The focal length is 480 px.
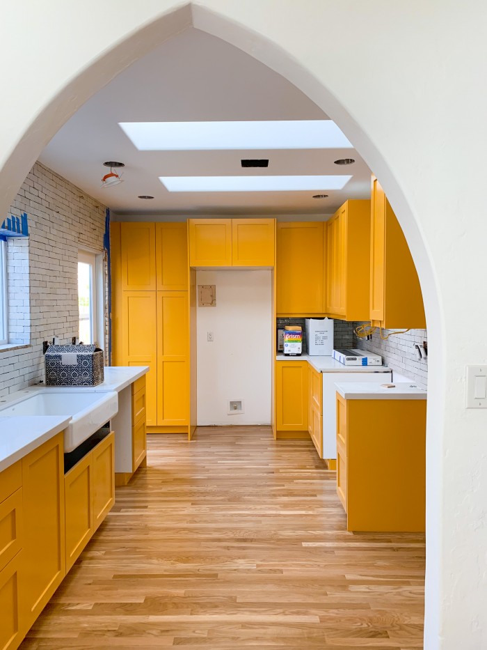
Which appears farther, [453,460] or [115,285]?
[115,285]

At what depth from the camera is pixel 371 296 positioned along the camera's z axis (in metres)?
3.19

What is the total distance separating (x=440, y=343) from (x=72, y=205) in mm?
3726

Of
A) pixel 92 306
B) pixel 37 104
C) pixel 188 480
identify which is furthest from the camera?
pixel 92 306

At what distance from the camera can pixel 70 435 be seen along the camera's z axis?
237 cm

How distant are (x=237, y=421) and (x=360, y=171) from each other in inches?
128

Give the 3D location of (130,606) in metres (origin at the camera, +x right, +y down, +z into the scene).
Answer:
(-0.54, 1.34, 2.29)

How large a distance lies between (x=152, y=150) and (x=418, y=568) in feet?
9.97

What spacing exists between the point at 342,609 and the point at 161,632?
0.85m

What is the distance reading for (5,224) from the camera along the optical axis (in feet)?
9.99

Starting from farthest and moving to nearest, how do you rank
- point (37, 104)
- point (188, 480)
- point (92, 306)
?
point (92, 306), point (188, 480), point (37, 104)

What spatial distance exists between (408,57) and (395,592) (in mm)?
2349

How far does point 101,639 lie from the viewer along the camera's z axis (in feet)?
6.73

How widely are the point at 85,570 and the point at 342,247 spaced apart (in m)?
3.28

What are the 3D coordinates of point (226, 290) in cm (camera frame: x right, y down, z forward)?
(-20, -41, 573)

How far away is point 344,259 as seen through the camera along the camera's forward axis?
4367 mm

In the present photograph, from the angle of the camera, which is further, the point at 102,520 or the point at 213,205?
the point at 213,205

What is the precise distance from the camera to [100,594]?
238 centimetres

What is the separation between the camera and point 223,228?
5.15 m

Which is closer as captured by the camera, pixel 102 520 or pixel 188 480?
pixel 102 520

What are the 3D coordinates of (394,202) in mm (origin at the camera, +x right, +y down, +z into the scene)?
(414, -335, 1311)

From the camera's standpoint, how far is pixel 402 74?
4.01 ft

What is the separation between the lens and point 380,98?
122 centimetres
